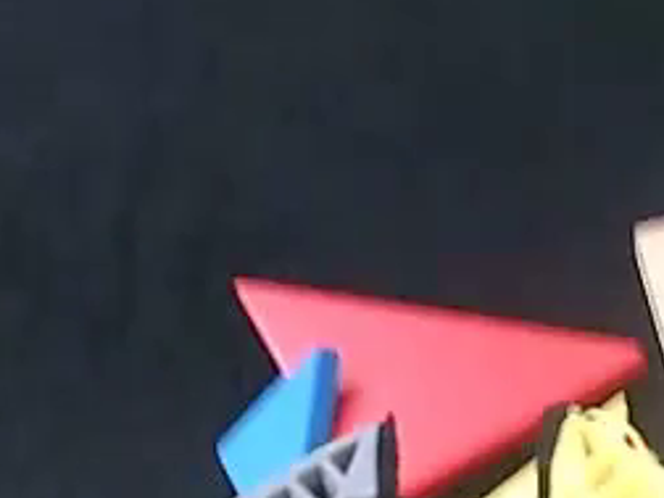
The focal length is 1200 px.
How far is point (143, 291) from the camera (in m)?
0.285
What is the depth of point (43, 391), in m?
0.274
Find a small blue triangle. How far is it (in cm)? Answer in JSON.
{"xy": [283, 425], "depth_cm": 24.8}
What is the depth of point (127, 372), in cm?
27.3
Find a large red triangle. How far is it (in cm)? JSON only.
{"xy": [470, 383], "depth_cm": 25.4}
